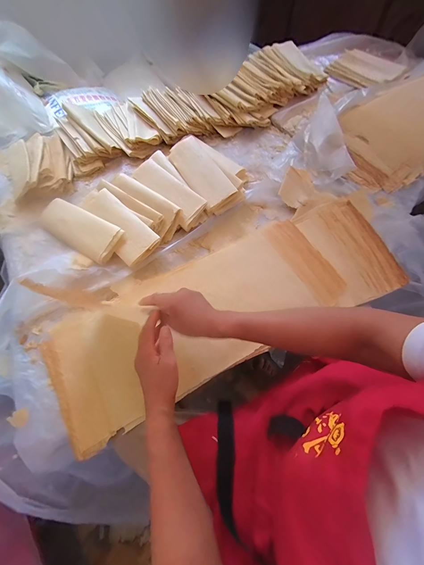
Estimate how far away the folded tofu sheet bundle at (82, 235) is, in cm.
68.3
